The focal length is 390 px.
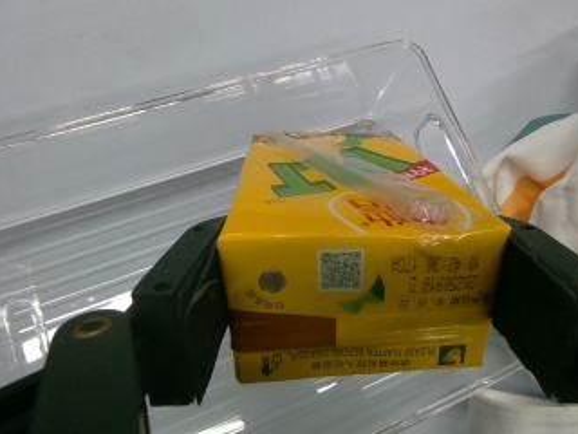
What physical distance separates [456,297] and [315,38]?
9.40 inches

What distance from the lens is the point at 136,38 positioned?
26.3cm

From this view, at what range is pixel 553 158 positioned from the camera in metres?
0.23

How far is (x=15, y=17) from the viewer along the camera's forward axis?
261 mm

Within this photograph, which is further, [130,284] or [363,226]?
[130,284]

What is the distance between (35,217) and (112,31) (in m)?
0.13

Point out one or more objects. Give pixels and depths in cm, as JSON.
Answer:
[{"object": "wrapped straw", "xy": [372, 181], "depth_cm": 10.8}, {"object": "yellow drink carton", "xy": [358, 263], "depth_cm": 8.1}]

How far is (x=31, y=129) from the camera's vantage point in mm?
244

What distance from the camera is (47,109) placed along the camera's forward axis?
0.25m

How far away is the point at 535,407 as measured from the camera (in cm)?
16.9

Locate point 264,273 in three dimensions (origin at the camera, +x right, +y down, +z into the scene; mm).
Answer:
(-5, 12, 83)

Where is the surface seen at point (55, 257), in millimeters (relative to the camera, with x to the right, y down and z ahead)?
(-129, 23, 228)

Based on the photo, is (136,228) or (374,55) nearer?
(136,228)

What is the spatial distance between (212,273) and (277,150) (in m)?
0.09

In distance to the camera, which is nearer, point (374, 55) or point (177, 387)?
point (177, 387)

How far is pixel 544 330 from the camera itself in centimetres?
7.0

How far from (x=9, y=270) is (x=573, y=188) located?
296 millimetres

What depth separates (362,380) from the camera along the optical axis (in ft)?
0.73
